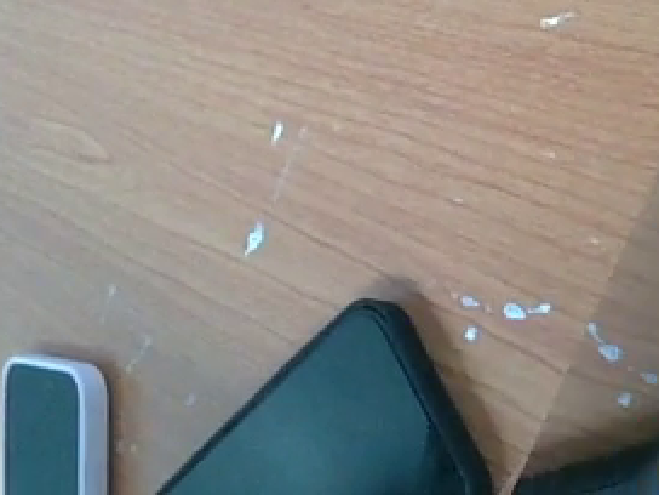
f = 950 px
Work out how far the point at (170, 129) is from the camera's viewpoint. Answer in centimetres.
37.9 cm
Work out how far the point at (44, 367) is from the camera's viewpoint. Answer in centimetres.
42.2 cm
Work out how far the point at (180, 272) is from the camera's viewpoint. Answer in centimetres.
37.3 cm
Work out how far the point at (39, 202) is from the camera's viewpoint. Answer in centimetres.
45.2 cm
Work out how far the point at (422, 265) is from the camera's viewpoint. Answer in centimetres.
28.4 cm
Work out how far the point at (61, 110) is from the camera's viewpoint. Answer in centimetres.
43.9 cm
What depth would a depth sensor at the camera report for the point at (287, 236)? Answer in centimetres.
32.9 cm
